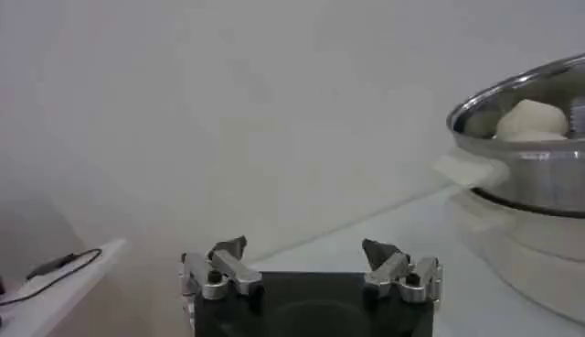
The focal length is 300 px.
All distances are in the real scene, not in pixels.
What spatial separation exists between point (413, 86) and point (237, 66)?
0.35m

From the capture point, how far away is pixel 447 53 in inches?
22.72

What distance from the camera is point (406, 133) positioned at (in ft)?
2.06

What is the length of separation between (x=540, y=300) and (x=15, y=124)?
93.0cm

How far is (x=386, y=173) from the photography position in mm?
659

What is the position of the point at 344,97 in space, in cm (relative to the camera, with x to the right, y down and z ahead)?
(10.8, -14.3, 60.5)

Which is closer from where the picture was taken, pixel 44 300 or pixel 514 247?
pixel 514 247

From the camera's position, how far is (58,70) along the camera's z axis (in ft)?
1.92

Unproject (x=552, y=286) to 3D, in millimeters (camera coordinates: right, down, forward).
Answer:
(277, 124, 318)

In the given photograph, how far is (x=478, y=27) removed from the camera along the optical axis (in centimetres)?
56.1

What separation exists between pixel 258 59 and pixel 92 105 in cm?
34.9

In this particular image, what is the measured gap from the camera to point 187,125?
62.2 centimetres

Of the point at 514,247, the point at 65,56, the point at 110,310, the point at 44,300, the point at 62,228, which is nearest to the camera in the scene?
the point at 514,247

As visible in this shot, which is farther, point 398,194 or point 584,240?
point 398,194

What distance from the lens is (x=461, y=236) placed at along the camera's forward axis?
1.688 ft

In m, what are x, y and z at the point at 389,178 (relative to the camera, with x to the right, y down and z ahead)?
(0.218, 0.021, 0.662)

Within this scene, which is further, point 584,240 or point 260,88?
point 260,88

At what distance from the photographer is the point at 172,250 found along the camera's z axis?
723 millimetres

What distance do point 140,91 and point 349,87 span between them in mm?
417

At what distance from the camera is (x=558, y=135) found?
1.106 ft

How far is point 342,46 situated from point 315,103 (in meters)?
0.12

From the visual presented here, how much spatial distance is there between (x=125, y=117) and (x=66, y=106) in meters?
0.12

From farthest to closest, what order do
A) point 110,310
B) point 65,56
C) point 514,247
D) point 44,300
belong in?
point 110,310
point 65,56
point 44,300
point 514,247
